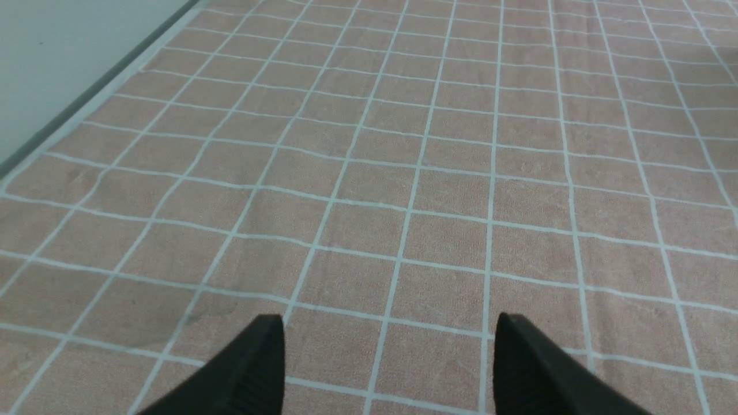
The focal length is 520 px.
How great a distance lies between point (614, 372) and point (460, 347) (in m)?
0.07

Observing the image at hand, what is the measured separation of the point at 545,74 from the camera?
0.44 meters

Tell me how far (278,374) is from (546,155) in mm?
294

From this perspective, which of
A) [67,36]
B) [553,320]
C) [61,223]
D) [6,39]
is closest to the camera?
[553,320]

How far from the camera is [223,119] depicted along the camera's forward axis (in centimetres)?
38.3

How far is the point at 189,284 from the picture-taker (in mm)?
271

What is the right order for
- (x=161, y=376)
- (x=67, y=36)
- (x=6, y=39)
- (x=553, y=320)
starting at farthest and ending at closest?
(x=67, y=36)
(x=6, y=39)
(x=553, y=320)
(x=161, y=376)

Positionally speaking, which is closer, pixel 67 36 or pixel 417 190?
pixel 417 190

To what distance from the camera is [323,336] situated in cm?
25.0

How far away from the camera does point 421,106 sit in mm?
401

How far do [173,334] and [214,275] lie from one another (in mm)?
38

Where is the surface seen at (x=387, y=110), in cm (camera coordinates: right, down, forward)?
(1.1, -7.8, 39.4)

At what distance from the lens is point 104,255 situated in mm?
285

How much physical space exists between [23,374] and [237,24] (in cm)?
37.0

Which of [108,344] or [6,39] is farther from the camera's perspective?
[6,39]

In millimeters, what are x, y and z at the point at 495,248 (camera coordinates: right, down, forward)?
(69, 20, 293)

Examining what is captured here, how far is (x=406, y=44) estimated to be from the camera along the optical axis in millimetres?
475

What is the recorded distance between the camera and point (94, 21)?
436 millimetres

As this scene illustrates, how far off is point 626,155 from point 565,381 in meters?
0.32

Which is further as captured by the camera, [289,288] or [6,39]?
[6,39]

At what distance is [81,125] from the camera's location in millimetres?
375

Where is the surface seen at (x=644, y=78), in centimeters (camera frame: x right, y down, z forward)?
(22.6, -11.2, 43.5)

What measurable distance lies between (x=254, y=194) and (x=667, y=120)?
0.31 m
